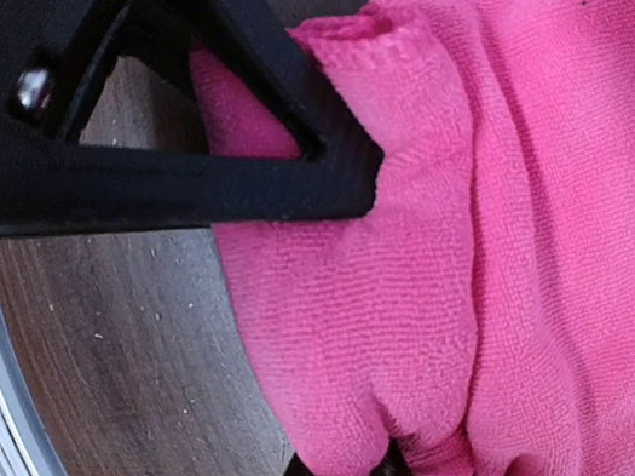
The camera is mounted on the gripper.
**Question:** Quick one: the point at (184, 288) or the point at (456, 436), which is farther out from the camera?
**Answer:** It would be the point at (184, 288).

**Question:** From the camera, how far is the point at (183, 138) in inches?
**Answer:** About 4.9 inches.

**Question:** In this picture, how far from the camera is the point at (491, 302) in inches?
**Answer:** 3.1 inches.

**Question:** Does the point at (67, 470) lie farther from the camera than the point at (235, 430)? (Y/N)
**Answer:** Y

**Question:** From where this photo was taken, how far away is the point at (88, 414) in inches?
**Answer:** I'd estimate 6.1 inches.

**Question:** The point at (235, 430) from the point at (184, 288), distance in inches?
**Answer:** roughly 2.0 inches

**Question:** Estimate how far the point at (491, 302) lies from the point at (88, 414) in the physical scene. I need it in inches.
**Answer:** ~6.8 inches

